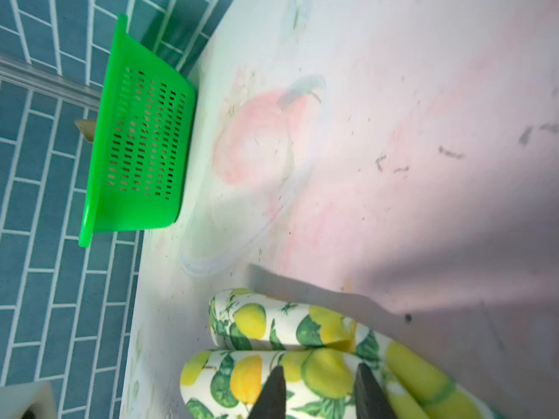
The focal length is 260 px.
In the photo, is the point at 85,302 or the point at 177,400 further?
the point at 85,302

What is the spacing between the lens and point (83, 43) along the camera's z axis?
1.694 feet

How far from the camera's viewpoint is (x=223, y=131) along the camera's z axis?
29.4 cm

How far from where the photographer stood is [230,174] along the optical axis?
25.9 cm

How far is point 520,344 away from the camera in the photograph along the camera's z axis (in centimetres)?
6.5

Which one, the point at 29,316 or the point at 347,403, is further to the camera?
the point at 29,316

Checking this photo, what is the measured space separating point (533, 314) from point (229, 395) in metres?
0.124

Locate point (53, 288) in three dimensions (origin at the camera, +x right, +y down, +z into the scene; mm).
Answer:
(-442, 150, 580)

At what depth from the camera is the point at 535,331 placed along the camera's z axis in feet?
0.208

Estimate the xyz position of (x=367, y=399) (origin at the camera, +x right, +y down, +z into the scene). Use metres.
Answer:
(0.026, 0.052, 0.071)

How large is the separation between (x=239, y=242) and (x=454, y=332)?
0.557 ft

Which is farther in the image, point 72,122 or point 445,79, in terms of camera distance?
point 72,122

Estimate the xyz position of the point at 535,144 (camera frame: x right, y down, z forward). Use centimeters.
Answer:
(7.8, -1.9, 7.1)

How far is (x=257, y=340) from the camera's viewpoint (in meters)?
0.133

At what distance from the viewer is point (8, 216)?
560 millimetres

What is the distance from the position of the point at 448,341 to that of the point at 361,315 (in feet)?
0.122

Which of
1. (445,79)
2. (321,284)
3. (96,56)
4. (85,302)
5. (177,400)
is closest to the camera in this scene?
(445,79)

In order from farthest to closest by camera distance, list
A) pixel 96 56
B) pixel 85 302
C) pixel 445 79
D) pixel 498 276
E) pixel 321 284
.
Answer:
pixel 85 302
pixel 96 56
pixel 321 284
pixel 445 79
pixel 498 276

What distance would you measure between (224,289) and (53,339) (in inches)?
21.59

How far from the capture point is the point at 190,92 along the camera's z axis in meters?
0.390

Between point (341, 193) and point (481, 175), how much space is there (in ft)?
0.210

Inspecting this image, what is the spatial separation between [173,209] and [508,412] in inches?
14.97

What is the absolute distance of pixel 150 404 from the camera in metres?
0.362
